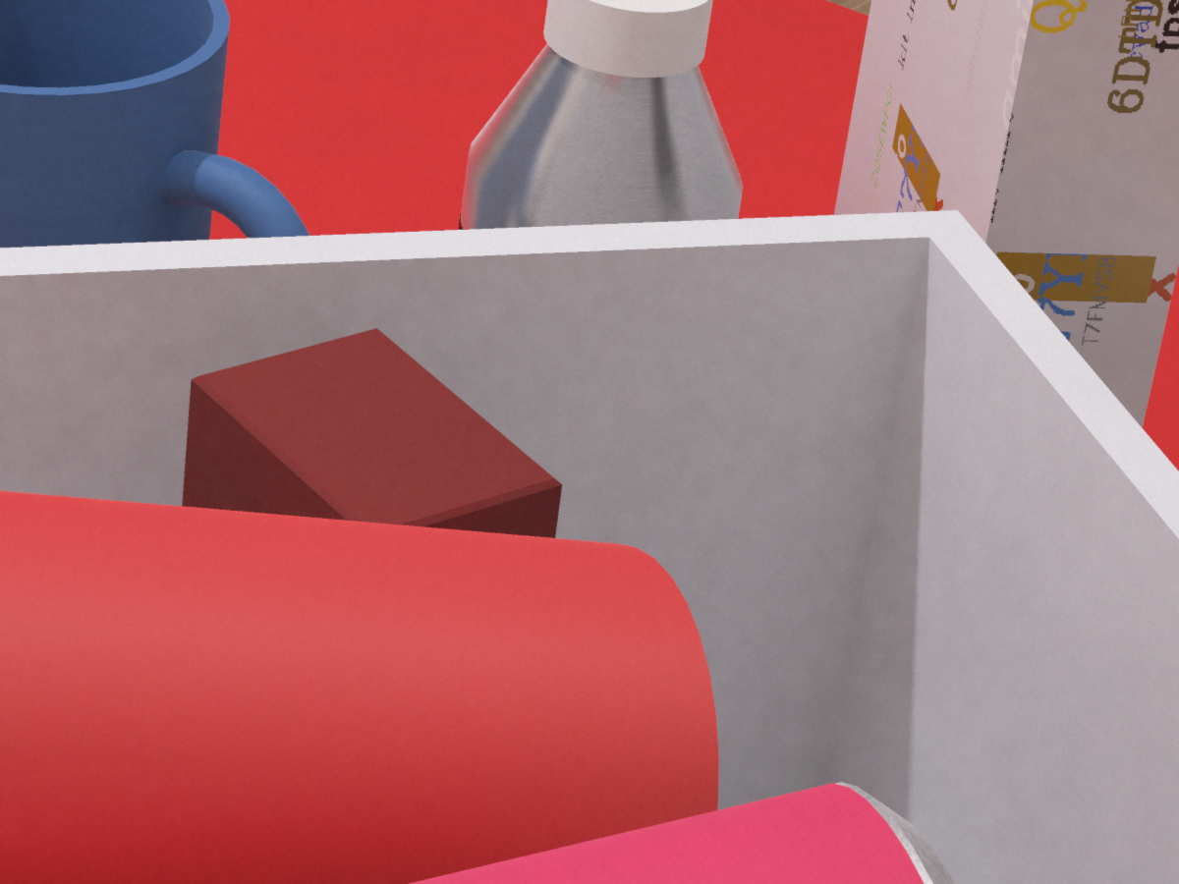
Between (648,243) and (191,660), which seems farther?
(648,243)

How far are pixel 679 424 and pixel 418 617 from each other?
0.587ft

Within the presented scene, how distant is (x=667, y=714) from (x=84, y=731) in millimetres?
80

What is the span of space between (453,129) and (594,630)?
0.46m

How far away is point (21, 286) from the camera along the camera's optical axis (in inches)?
25.58

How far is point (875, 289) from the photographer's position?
70.3 centimetres

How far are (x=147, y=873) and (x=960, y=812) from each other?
0.23 metres

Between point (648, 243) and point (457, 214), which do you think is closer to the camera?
point (648, 243)

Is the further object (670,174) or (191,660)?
(670,174)

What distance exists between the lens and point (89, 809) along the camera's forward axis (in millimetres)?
504

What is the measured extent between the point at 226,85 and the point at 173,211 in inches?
9.71

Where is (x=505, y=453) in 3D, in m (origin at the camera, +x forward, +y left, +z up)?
(0.616, 0.012, -0.002)

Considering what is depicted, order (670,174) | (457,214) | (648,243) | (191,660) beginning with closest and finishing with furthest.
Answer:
(191,660) < (648,243) < (670,174) < (457,214)

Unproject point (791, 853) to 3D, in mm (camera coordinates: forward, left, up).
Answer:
(467, -23, -46)

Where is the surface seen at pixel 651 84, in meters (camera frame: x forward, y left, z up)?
(0.755, -0.011, 0.065)

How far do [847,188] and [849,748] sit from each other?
0.14 metres

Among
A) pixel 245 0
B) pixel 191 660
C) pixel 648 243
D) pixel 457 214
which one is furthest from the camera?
pixel 245 0

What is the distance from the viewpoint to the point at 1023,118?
2.407ft

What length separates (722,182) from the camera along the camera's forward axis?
2.519 feet

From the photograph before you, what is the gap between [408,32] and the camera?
3.404ft

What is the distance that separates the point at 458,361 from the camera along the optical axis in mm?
684

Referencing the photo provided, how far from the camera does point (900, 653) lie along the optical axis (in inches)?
28.44

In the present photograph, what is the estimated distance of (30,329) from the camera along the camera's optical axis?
654 millimetres
